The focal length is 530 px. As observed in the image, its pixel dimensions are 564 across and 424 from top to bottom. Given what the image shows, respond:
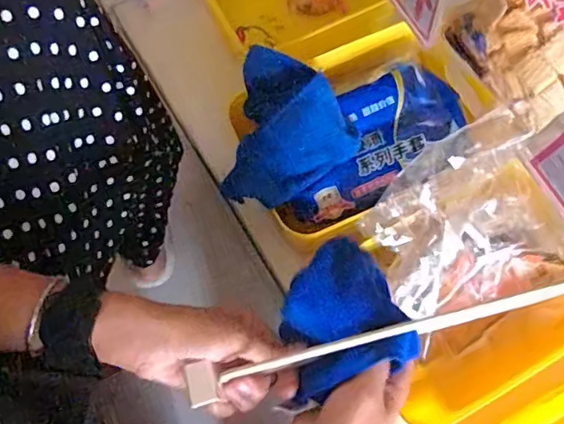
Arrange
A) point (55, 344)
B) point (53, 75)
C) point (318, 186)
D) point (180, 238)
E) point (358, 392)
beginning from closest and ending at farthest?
point (358, 392)
point (55, 344)
point (53, 75)
point (318, 186)
point (180, 238)

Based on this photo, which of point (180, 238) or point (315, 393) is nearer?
point (315, 393)

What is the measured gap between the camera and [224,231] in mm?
812

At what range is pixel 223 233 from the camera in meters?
0.813

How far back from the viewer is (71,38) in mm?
431

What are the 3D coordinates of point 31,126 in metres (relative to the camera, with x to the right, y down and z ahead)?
(-0.199, -0.068, 0.422)

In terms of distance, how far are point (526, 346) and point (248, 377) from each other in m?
0.379

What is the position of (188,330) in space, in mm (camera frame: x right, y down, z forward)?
(-64, 81, 368)

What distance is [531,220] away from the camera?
1.778 feet

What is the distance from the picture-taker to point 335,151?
60.1cm

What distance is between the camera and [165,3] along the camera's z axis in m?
0.810

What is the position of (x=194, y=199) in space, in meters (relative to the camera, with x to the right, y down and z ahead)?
(-0.130, -0.019, 0.795)

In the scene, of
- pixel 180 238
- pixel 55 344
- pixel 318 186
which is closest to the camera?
pixel 55 344

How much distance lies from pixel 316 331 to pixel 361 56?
1.388 ft

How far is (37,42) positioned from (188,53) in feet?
1.211

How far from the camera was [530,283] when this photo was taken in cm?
61.9

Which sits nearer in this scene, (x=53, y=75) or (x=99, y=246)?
(x=53, y=75)

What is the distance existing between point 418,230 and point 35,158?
0.368m

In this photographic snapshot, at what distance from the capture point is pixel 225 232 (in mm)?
813

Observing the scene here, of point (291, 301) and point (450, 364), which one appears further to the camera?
point (450, 364)

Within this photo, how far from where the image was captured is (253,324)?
39.9 centimetres

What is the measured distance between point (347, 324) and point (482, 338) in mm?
341

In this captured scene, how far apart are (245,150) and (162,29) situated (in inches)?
12.47
